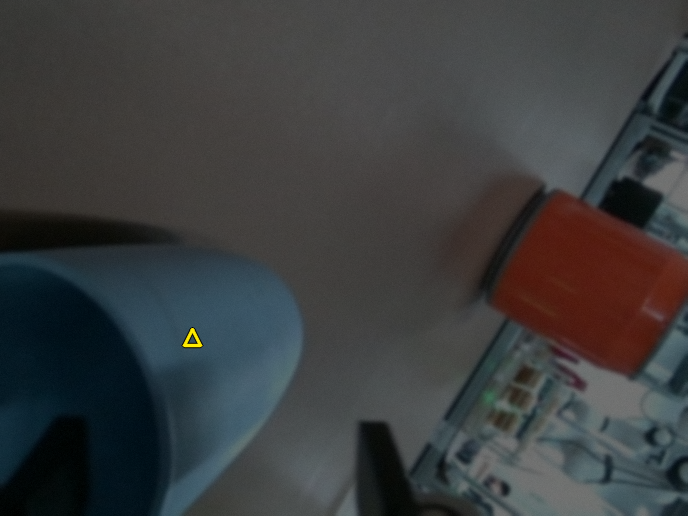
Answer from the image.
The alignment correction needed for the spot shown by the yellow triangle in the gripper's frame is 0.6 centimetres to the left and 3.6 centimetres up.
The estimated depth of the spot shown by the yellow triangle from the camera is 15.7 centimetres.
